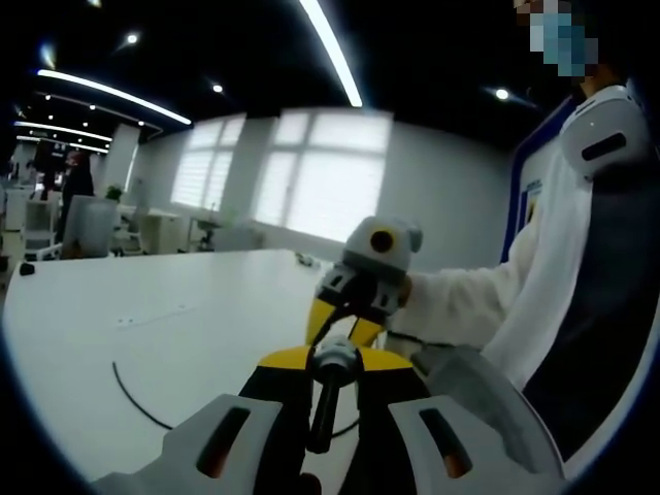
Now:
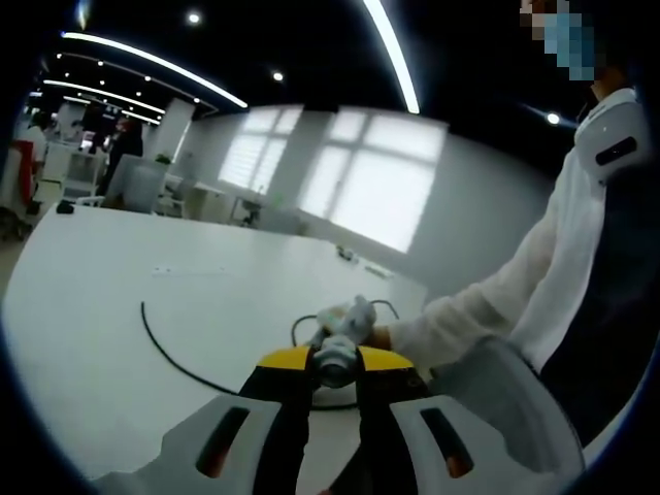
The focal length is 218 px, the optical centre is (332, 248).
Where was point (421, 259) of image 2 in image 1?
hidden
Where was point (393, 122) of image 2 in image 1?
[337, 118]
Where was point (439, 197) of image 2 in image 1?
[392, 187]
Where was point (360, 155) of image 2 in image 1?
[307, 156]
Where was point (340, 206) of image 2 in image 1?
[294, 211]
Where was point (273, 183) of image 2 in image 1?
[225, 197]
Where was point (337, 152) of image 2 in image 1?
[284, 156]
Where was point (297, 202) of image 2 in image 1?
[250, 213]
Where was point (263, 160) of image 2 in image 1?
[212, 175]
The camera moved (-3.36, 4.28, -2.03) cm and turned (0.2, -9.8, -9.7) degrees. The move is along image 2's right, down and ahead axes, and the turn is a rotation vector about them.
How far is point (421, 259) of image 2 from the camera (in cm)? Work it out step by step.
Match in image 1: hidden, so can't triangulate
Estimated depth ≈ 227.6 cm
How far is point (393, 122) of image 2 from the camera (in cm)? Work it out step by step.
Match in image 1: (337, 118)
Lens distortion: too large to triangulate
Estimated depth ≈ 240.9 cm
